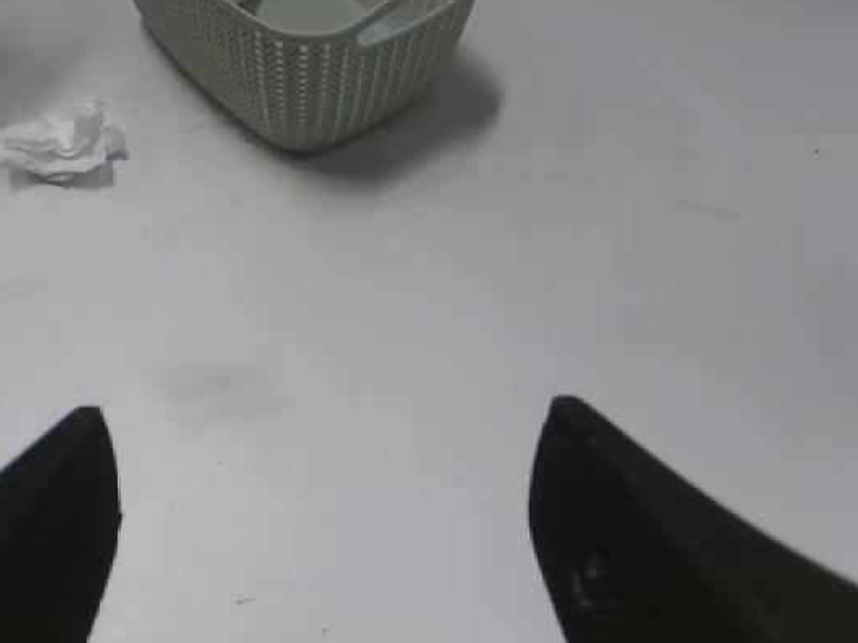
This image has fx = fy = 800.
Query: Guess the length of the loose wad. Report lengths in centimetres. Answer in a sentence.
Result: My estimate is 6.4 cm.
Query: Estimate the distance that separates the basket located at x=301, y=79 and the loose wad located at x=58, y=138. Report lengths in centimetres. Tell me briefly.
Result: Straight line: 14.0 cm.
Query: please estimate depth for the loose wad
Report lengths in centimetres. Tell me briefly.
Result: 42.8 cm or so.
